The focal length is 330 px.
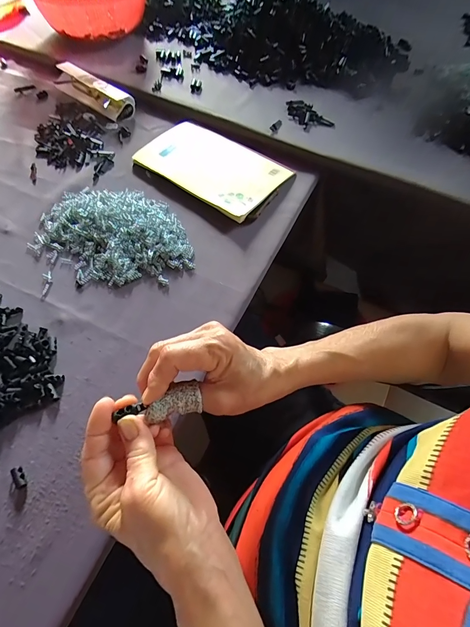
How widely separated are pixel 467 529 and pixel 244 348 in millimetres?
170

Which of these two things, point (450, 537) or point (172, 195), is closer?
point (450, 537)

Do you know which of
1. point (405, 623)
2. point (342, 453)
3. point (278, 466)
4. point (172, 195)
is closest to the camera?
point (405, 623)

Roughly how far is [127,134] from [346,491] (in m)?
0.58

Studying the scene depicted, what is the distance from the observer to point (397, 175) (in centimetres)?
50.2

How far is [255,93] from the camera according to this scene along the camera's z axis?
0.59 metres

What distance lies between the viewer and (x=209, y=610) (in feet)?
0.65

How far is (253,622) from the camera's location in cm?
21.9

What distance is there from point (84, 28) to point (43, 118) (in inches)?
8.47

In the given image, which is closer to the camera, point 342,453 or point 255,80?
point 342,453

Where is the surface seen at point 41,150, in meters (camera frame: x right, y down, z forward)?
(-0.303, -0.256, 0.519)

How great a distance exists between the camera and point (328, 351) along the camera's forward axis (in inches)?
11.99

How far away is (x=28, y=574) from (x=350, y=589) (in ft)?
0.82

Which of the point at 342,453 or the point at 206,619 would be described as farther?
the point at 342,453

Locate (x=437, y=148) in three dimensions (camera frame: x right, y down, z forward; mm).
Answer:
(331, -269, 540)

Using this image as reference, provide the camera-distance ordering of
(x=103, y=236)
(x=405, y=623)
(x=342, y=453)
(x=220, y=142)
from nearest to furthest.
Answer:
(x=405, y=623)
(x=342, y=453)
(x=103, y=236)
(x=220, y=142)

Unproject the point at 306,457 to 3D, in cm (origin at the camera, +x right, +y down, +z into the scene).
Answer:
(7.0, 14.1, 32.4)

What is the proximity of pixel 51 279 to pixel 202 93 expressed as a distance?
427 mm

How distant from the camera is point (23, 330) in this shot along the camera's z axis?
0.36 m

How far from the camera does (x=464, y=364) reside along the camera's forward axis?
0.31m

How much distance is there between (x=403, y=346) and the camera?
32.7 centimetres

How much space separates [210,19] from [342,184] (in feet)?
1.67

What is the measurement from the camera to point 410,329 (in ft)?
1.10
